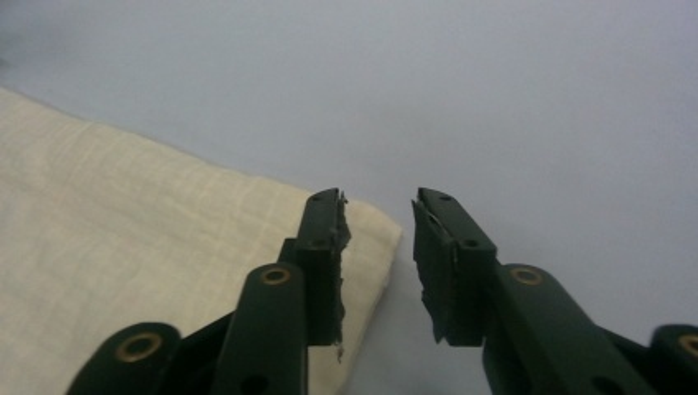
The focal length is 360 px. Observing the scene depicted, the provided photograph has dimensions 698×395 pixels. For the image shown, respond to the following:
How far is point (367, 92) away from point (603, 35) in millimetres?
127

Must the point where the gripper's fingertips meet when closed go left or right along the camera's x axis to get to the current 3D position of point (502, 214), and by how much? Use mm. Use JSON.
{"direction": "right", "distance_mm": 51}

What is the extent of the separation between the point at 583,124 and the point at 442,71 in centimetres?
7.0

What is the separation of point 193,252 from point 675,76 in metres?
0.228

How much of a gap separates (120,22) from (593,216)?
30.5cm

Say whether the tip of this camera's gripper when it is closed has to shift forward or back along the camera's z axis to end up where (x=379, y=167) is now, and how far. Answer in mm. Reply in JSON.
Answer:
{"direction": "forward", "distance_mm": 45}

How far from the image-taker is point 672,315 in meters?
0.115

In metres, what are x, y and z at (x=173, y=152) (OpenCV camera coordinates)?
(-0.081, -0.021, 0.166)

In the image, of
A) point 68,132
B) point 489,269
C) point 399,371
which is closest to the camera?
point 489,269

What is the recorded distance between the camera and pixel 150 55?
22.4 centimetres

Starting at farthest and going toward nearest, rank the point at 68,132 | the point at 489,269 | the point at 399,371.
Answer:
the point at 68,132 → the point at 399,371 → the point at 489,269

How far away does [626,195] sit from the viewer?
0.138 m

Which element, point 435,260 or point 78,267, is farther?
point 78,267

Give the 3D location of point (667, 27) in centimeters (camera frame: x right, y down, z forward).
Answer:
(16.4, -8.7, 18.3)

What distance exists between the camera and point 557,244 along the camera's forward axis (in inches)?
5.13

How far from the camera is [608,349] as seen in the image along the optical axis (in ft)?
0.172

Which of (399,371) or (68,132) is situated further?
(68,132)

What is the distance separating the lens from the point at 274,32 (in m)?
0.220

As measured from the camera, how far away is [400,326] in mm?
122

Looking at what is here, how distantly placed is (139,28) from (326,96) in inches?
6.15

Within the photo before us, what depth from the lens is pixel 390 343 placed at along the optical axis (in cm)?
12.0

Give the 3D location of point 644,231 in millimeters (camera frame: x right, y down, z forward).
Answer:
(108, 12, 130)

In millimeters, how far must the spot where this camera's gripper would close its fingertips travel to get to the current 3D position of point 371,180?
44

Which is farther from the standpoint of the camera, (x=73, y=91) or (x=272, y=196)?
(x=73, y=91)

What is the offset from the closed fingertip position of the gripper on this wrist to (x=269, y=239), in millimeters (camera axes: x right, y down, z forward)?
(-36, 8, 11)

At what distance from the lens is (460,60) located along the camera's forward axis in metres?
0.187

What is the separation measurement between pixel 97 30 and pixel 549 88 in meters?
0.288
